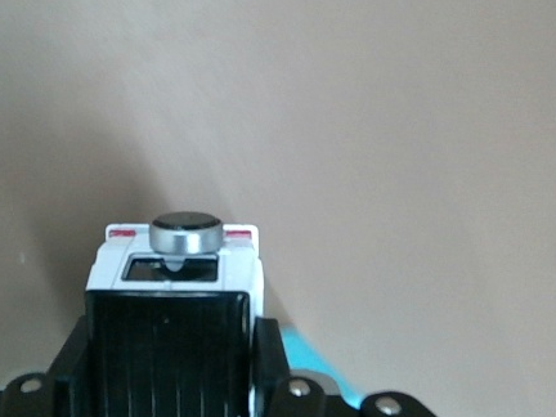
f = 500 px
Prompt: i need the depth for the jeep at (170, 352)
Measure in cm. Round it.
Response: 14 centimetres

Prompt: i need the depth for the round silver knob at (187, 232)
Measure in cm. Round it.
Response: 15 centimetres

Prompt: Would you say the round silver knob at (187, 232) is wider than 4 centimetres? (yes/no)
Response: No

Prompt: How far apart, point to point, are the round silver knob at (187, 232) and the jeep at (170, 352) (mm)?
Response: 34 millimetres

